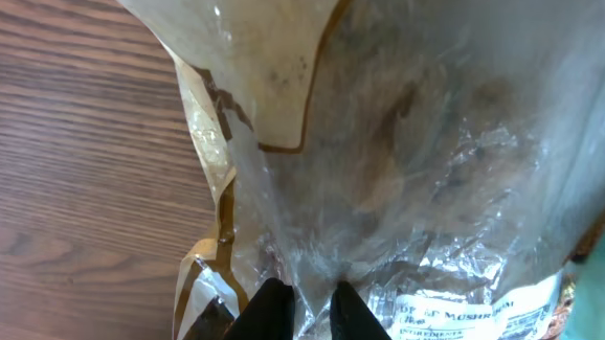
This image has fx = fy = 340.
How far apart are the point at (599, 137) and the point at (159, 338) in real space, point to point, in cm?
23.6

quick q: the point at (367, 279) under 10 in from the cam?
Yes

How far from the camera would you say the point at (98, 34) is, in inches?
3.8

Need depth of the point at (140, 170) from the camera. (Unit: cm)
12.5

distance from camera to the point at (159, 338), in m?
0.210

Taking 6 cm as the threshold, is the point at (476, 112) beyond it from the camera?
Yes

